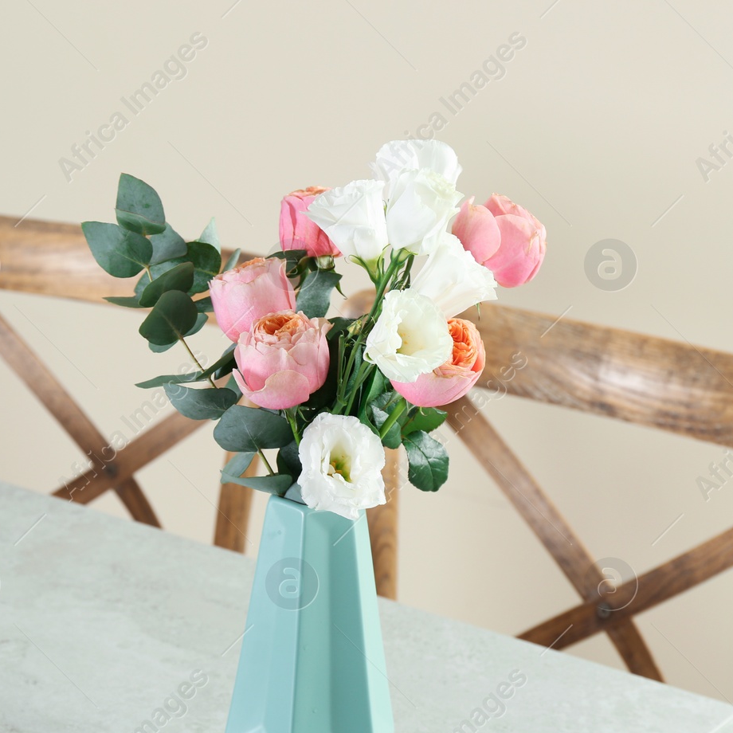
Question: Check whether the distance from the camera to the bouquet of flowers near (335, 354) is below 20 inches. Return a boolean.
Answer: false

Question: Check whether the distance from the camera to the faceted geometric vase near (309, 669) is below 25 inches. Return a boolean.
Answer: false

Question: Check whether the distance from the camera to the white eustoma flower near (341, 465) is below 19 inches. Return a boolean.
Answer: false

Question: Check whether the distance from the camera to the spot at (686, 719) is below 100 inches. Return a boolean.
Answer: true

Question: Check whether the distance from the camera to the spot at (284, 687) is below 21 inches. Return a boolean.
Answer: false

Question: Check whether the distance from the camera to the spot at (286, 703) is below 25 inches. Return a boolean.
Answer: false

